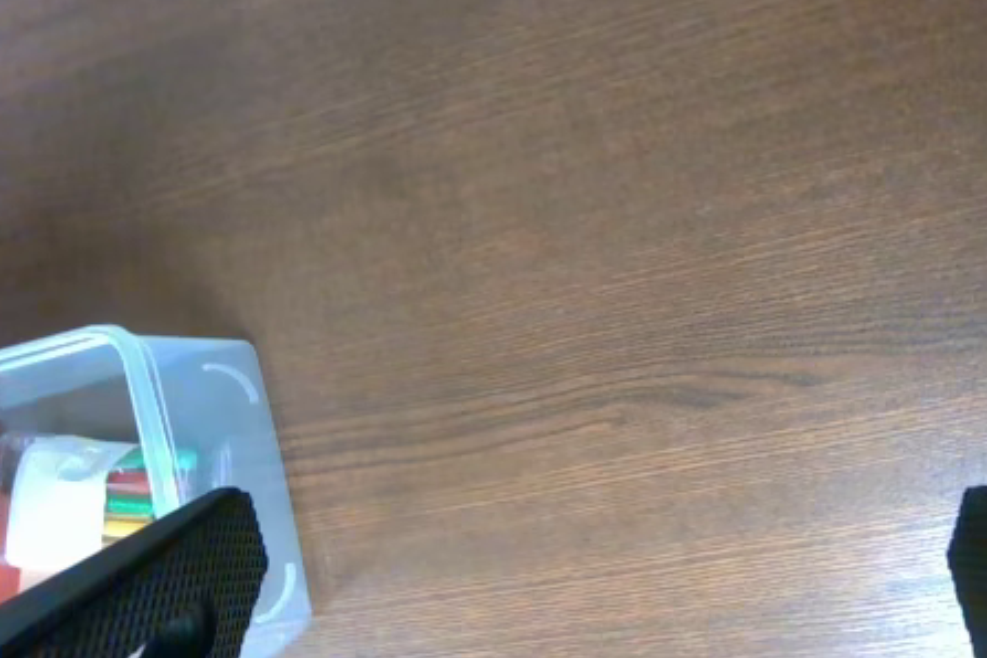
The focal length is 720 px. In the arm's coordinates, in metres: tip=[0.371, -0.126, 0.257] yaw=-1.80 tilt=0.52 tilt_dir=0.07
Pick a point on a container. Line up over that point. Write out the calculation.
Container: at (164, 394)
Going straight down, the gripper lands at: (688, 371)
Offset right in the picture ≈ -0.227 m
Offset up in the picture ≈ -0.009 m
Picture right, in the arm's axes = (cos(yaw), sin(yaw)) = (cos(-1.80), sin(-1.80)) = (-0.227, -0.974)
Picture up, in the arm's axes = (-sin(yaw), cos(yaw)) = (0.974, -0.227)
Move = offset right × picture right + offset up × picture up = -0.227 × (-0.227, -0.974) + (-0.009) × (0.974, -0.227) = (0.043, 0.223) m
New position = tip + move = (0.371, -0.126) + (0.043, 0.223) = (0.414, 0.097) m
Length of the move = √(0.043² + 0.223²) = 0.227 m
Lined up before moving (within 0.02 m)? 0.227 ≥ 0.02, so no
